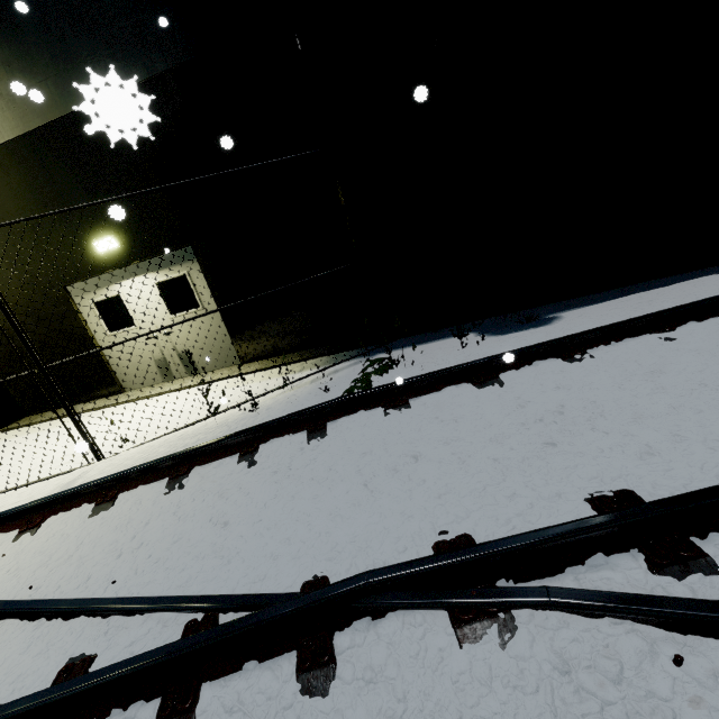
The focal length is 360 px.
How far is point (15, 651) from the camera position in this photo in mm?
2166

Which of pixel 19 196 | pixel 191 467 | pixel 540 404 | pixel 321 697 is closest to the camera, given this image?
pixel 321 697

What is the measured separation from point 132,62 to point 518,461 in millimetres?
7841

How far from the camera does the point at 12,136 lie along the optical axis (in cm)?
630

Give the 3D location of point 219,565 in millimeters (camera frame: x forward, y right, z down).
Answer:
(2309, -898, 1324)

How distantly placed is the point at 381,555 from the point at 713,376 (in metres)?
2.80

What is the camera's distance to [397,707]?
4.63 feet

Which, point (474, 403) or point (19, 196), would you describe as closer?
point (474, 403)

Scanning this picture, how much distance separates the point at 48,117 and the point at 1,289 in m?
3.66

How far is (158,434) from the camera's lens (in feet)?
17.8

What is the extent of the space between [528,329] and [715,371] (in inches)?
76.7

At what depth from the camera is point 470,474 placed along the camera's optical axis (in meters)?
2.44

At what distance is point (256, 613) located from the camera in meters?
1.73

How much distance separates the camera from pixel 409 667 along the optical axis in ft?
4.99

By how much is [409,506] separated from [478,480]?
485 millimetres

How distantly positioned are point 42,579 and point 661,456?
14.4ft

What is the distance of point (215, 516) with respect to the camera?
9.29 feet

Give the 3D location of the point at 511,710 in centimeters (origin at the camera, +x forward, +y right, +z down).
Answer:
(133, 56, 130)

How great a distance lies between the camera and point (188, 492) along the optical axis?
10.6 ft

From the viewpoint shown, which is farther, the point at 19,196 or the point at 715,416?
the point at 19,196

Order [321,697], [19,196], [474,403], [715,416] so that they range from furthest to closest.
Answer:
[19,196]
[474,403]
[715,416]
[321,697]

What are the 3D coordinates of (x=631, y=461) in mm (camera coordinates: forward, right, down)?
(2182, 1653, 617)
